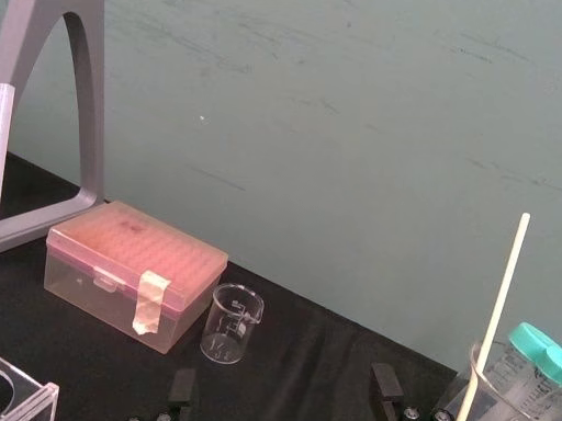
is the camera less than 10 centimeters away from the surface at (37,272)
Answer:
no
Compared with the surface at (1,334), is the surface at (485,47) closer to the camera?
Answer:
no
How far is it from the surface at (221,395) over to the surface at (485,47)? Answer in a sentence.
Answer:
The surface at (221,395) and the surface at (485,47) sit about 54.9 centimeters from each other.
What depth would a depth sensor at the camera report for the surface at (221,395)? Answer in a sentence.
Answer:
The camera depth at the surface at (221,395) is 29.5 centimeters.
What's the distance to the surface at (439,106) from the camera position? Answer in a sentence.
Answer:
The distance from the camera to the surface at (439,106) is 62.3 centimeters.
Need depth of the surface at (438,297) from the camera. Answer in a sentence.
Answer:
The picture puts the surface at (438,297) at a depth of 69.8 centimeters.
